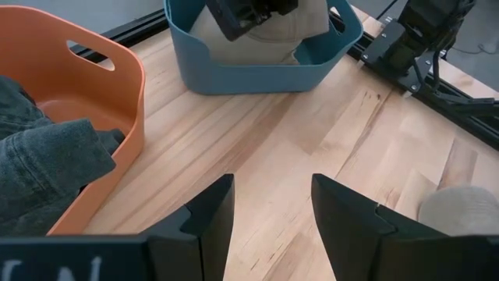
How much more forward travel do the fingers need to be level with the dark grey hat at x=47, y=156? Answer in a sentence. Along where the gripper points, the separation between its tips and the dark grey hat at x=47, y=156 is 0.077 m.
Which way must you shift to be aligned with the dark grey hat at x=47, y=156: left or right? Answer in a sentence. To center on the dark grey hat at x=47, y=156, the arm must translate left.
